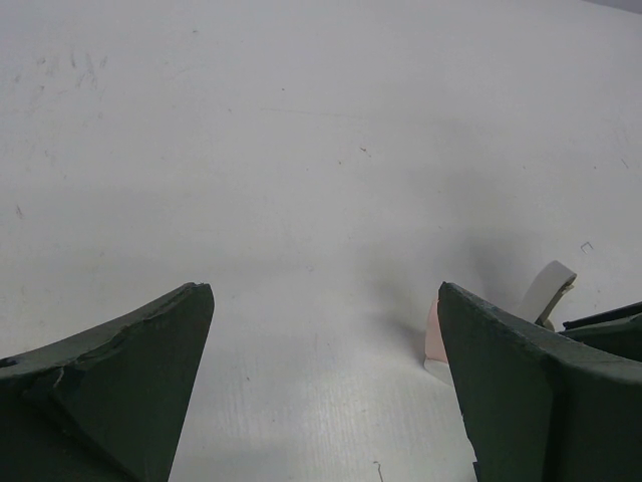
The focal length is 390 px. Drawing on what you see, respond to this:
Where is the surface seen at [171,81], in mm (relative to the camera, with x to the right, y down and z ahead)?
(-118, -128, 305)

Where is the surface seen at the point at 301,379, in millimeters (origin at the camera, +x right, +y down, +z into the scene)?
(-12, 83, 245)

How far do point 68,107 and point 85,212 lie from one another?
84 millimetres

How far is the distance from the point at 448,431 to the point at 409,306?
0.085 meters

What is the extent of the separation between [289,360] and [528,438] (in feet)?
0.588

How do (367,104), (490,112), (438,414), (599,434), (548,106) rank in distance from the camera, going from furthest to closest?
(548,106) > (490,112) > (367,104) > (438,414) > (599,434)

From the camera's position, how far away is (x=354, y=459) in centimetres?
23.4

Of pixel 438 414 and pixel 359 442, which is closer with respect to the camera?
pixel 359 442

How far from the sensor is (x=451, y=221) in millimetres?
330

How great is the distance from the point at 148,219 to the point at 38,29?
0.177 meters

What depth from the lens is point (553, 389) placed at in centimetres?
7.3

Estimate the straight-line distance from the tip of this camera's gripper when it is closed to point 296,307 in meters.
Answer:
0.116

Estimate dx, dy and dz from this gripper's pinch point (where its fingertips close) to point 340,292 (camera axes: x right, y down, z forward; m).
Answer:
(0.013, 0.015, 0.126)

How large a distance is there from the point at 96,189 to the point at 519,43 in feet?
1.607

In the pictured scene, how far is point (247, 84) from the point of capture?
32.6 cm

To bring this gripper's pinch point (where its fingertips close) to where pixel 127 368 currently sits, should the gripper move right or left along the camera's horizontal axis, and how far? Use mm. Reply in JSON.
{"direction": "left", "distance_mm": 45}

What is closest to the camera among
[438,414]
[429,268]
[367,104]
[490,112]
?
[438,414]

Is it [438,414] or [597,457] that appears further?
[438,414]

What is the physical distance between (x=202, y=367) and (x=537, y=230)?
30.6 centimetres

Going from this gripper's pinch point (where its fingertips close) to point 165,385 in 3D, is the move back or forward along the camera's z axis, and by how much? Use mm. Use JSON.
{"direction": "back", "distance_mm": 38}

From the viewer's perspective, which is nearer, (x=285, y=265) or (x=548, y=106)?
(x=285, y=265)

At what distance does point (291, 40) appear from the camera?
1.187 ft

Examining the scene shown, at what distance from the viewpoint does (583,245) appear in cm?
36.4

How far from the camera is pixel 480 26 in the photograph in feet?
1.521

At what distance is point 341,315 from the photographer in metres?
0.269

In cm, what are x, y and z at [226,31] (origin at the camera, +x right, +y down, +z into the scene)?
(-8.4, -18.8, 34.3)

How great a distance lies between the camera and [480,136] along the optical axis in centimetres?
38.4
